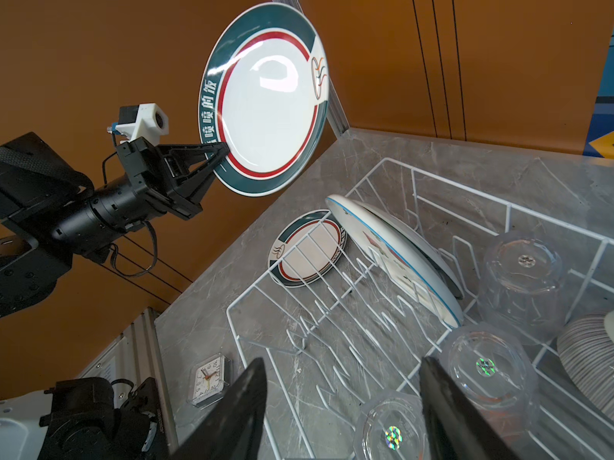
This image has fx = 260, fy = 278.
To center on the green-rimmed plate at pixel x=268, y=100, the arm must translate left.
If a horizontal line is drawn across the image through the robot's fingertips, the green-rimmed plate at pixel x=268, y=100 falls above it.
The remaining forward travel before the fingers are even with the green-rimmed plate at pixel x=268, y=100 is 11 inches.
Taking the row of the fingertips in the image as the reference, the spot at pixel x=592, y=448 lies below it.
